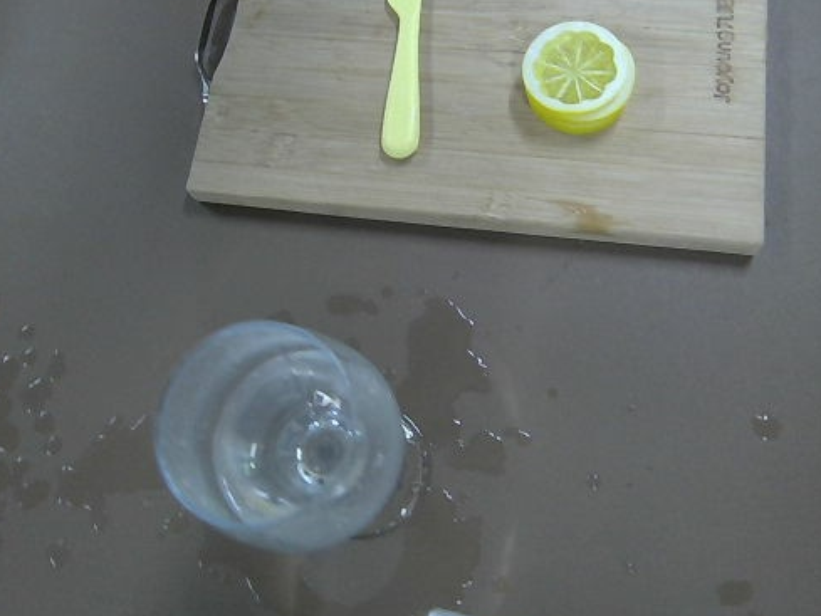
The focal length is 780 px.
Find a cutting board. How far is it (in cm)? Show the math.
Position in the image: (479, 47)
Edges: (234, 24), (764, 73)
Span in pixels = √((764 − 234)² + (73 − 24)²) = 532 px
Physical span ≈ 32.2 cm
Distance = focal length × physical span / span in pixels = 780 × 32.2 / 532 = 47.2 cm
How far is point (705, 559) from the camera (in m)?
0.387
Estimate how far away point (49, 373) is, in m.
0.455
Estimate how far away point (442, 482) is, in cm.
41.2
